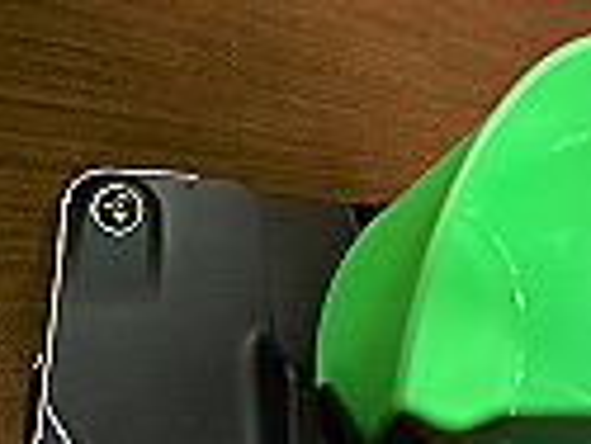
depth to point (385, 418):
14 centimeters
point (290, 21) depth value:
95 centimeters
point (512, 337) distance from lens:
19 centimeters
point-to-point distance point (271, 77)–point (96, 186):
55 centimeters
estimated 3D distance, point (555, 177) to point (290, 21):
91 centimeters
point (96, 186) depth (from camera):
47 centimeters
point (555, 177) camera distance:
16 centimeters
point (271, 77) observed depth:
92 centimeters
